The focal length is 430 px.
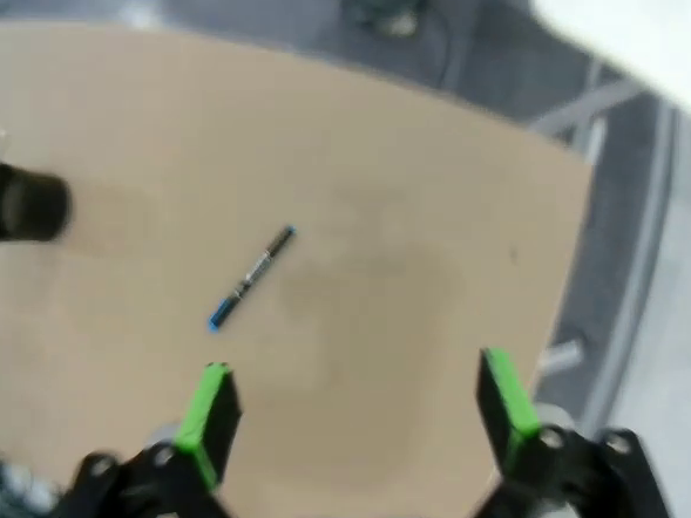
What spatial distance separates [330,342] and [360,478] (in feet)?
0.544

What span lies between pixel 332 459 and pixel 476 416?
16.8cm

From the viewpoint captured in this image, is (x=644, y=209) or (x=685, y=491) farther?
(x=644, y=209)

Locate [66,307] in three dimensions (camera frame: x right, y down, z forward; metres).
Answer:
(-0.316, 0.053, 0.408)

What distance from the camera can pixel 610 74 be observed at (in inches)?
54.57

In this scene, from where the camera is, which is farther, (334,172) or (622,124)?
(622,124)

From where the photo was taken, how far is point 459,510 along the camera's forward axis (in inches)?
17.61

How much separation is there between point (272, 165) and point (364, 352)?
211 millimetres

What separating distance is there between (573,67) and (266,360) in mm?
1594

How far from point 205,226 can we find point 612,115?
1.617 meters

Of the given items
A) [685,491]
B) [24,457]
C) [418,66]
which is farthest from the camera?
[418,66]

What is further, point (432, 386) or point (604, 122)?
point (604, 122)

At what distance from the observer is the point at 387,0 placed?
1088 mm

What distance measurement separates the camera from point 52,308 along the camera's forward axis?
1.334 ft

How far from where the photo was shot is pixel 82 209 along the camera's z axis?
0.407m

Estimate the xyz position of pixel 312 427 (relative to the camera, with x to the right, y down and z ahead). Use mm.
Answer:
(-35, 179, 429)

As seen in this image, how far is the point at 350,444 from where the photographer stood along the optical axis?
1.418 feet

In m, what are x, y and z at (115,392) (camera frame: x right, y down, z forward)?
(-0.259, 0.148, 0.414)

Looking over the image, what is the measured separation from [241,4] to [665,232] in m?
1.794

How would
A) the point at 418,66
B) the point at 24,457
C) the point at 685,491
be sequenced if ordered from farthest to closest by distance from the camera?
1. the point at 418,66
2. the point at 685,491
3. the point at 24,457

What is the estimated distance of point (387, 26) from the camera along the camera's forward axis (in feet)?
4.099

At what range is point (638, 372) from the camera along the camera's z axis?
1255 millimetres

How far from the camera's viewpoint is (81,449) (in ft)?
1.357
